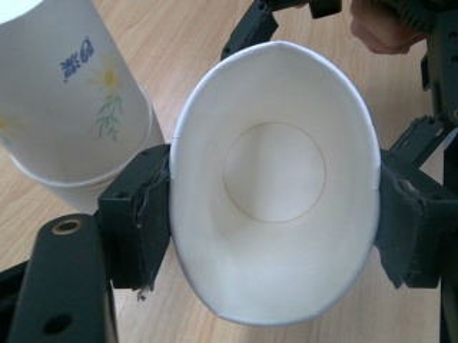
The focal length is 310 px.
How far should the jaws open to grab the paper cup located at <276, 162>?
6.0cm.
